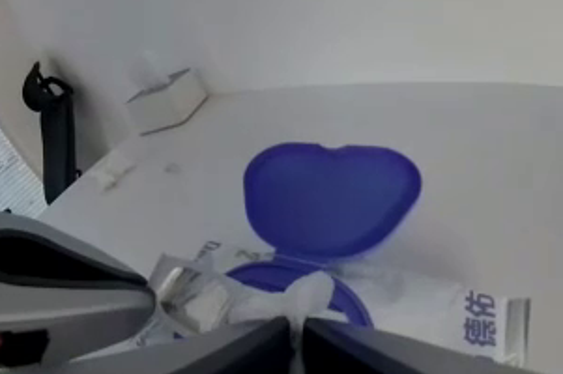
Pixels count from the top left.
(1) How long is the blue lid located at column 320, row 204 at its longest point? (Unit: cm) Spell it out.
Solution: Ten centimetres.
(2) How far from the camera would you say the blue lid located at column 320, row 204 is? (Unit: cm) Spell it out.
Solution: Seventeen centimetres.
